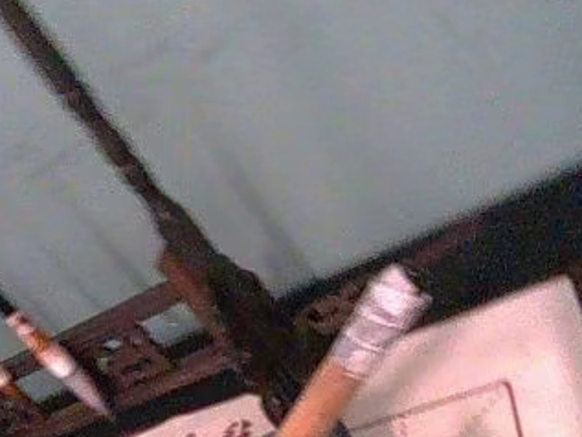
far object the surface at 270,248 vs the surface at 114,33: surface at 270,248
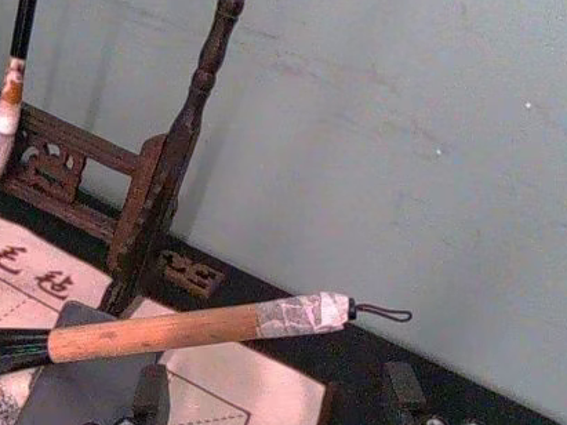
far object the brush handle at 159,330 vs the surface at 258,51: surface at 258,51
